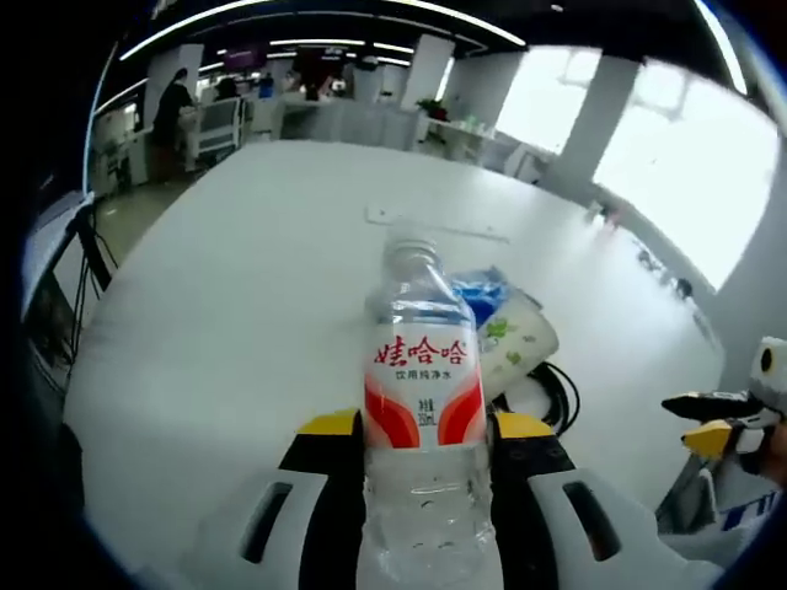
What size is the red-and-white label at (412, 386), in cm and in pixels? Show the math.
True size ≈ 4.3 cm
Opposite edges: (365, 386), (480, 386)
Size in pixels = 480 − 365 = 115 px
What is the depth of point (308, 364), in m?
0.222
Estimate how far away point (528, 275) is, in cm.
43.7
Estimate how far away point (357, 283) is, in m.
0.314
